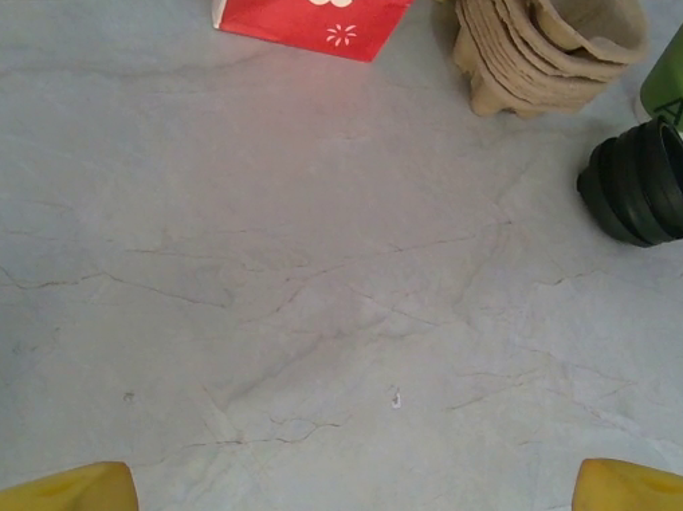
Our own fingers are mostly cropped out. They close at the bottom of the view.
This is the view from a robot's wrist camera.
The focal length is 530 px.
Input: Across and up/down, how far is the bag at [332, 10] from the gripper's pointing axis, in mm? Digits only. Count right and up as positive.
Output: -11, 86
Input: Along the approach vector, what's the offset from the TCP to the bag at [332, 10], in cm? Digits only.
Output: 29.6
